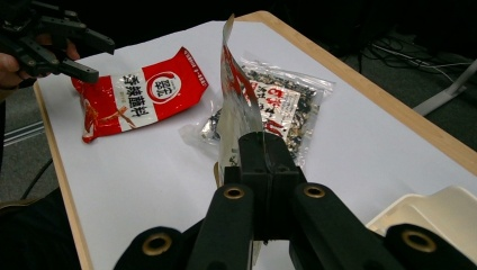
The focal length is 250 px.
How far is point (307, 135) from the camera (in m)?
0.389
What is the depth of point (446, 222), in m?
0.269
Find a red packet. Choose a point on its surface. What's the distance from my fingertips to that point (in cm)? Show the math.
Where the fingertips would meet: at (257, 149), depth ≈ 11.2 cm
Red packet: at (132, 99), depth ≈ 42.8 cm
Forward = object depth − fingertip depth = 42.8 − 11.2 = 31.6 cm
Right of the fingertips ≈ -19.5 cm
Down from the fingertips ≈ -6.9 cm
Total distance = √(forward² + right² + down²) = √(31.6² + (-19.5)² + (-6.9)²) = 37.8 cm
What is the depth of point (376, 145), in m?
0.396
